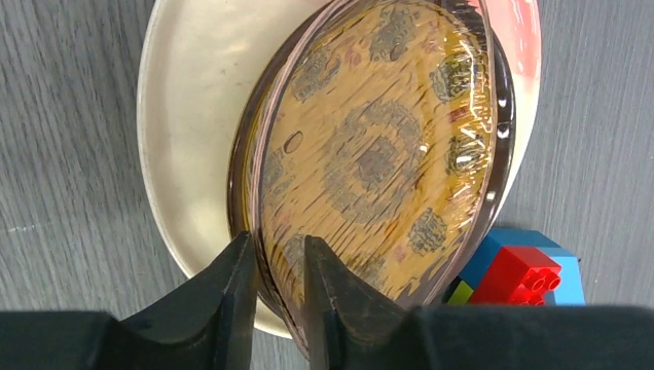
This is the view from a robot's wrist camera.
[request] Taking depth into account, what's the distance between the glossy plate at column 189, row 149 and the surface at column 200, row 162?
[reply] 0.6cm
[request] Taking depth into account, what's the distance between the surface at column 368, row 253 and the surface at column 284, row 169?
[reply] 6.4cm
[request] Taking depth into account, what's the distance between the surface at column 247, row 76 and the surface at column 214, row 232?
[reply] 5.8cm
